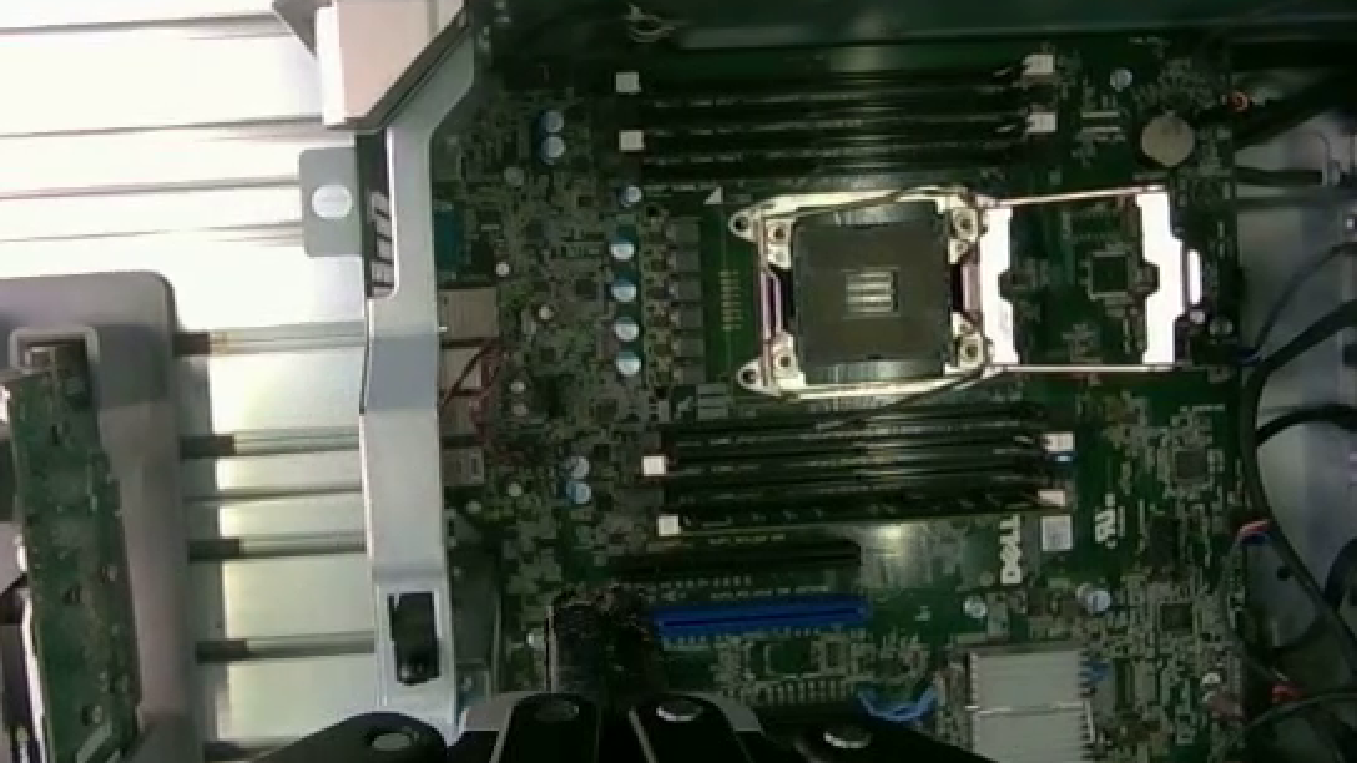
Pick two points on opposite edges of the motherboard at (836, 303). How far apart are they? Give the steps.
Actual size ≈ 24.2 cm
Opposite edges: (832, 51), (844, 702)
Size in the image = √((844 - 832)² + (702 - 51)²) = 651 px
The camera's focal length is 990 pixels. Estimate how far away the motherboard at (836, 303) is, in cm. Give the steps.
Distance = focal length · actual size / size in the image = 990 · 24.2 / 651 = 36.8 cm
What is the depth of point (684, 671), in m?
0.363
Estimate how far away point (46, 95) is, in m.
0.369
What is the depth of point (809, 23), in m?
0.338
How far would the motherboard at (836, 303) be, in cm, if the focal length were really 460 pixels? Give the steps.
Distance = focal length · actual size / size in the image = 460 · 24.2 / 651 = 17.1 cm
